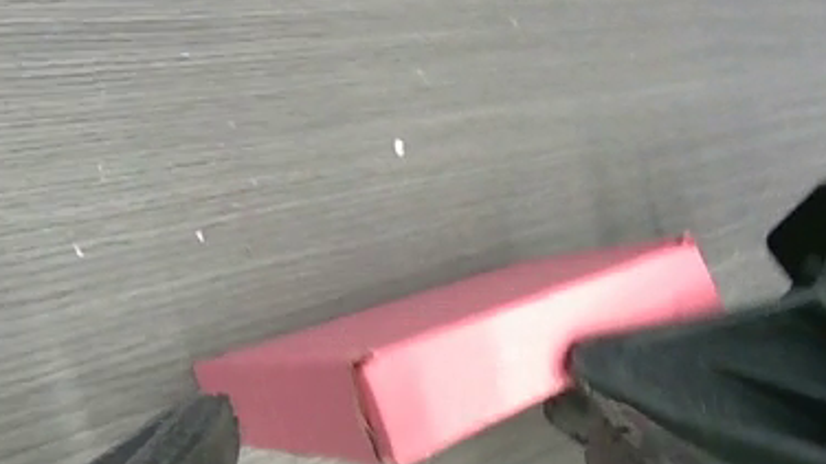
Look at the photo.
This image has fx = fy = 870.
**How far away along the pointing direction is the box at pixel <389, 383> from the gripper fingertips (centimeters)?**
about 2.8 cm

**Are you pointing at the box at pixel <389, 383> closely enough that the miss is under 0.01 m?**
no

